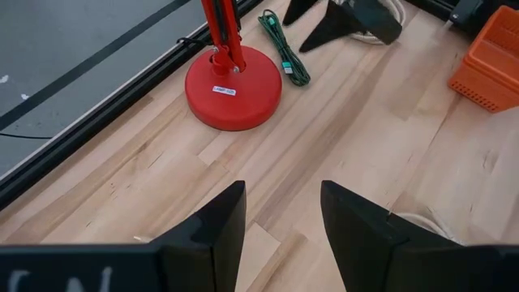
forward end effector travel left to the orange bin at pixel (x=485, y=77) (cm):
30.4
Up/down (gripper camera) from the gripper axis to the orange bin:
up
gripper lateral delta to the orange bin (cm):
32.2 to the right
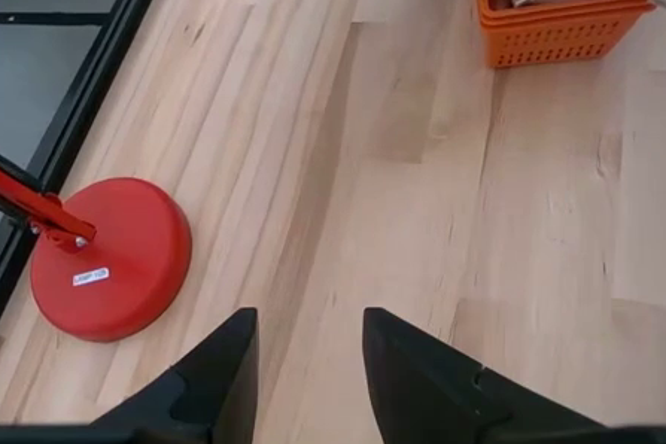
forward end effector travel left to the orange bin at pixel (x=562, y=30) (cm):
29.4
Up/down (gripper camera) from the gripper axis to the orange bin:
up
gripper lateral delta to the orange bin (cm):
20.6 to the right
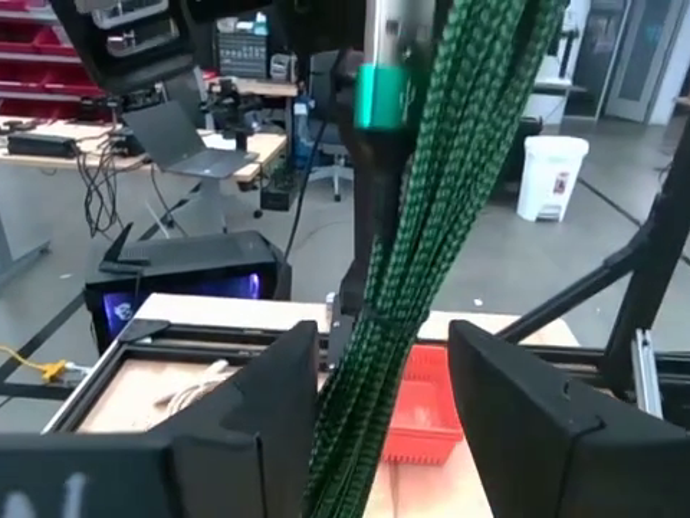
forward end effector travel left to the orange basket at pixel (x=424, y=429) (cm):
32.4
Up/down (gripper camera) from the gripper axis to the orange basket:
down
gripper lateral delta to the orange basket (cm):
7.7 to the right
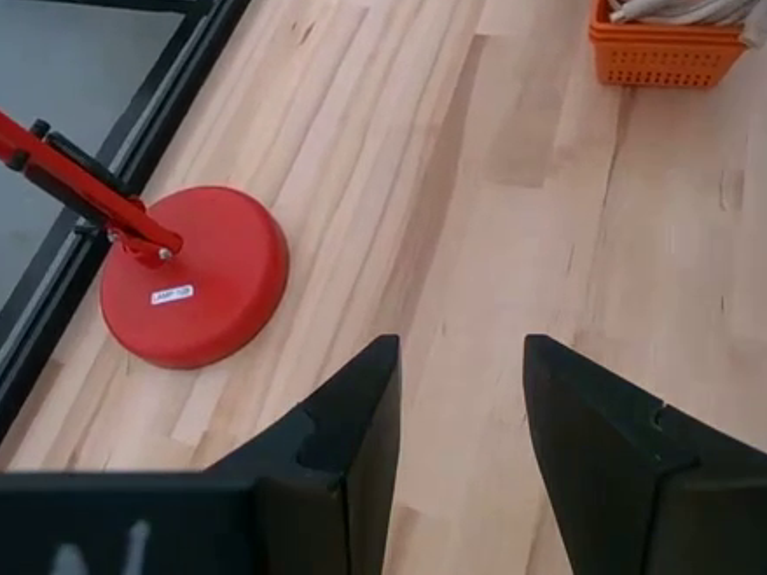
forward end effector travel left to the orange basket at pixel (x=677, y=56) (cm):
34.2
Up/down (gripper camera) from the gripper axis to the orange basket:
up
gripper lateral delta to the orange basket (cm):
18.0 to the right
